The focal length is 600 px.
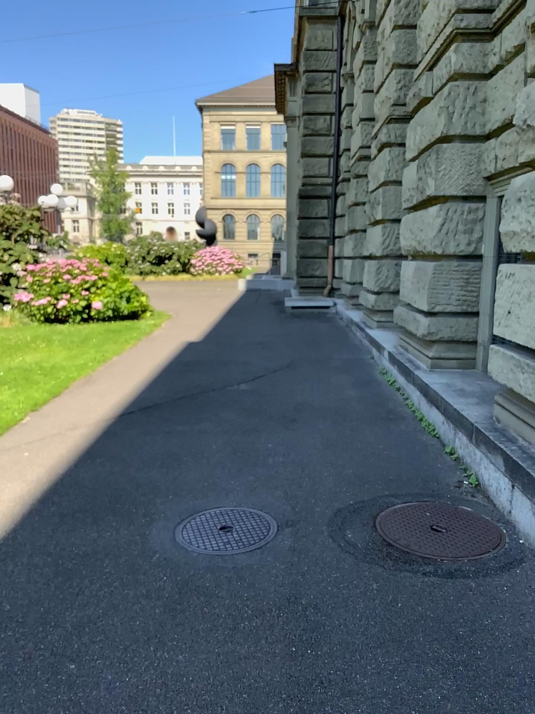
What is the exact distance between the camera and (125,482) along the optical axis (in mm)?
3771

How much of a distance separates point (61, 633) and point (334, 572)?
1.18 metres

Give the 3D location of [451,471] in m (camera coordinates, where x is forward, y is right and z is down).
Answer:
(3.88, 1.20, 0.79)

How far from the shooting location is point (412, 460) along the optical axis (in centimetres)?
409

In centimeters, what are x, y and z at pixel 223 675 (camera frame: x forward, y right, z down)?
(210, -15, 114)

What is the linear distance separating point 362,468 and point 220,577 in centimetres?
152

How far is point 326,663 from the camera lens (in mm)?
2141

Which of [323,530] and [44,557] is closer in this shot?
[44,557]

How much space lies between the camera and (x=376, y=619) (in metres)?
2.37

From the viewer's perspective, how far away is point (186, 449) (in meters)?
4.34

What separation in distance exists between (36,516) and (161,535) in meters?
0.78

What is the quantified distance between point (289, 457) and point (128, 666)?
2149 mm

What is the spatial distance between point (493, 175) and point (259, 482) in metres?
3.04

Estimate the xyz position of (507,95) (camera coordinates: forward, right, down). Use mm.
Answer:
(4535, 1824, -1925)

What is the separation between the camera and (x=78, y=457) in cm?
420

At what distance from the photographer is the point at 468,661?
2148 millimetres

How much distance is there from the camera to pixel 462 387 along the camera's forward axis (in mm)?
4527

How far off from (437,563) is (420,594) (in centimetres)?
28

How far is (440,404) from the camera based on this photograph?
14.6 feet
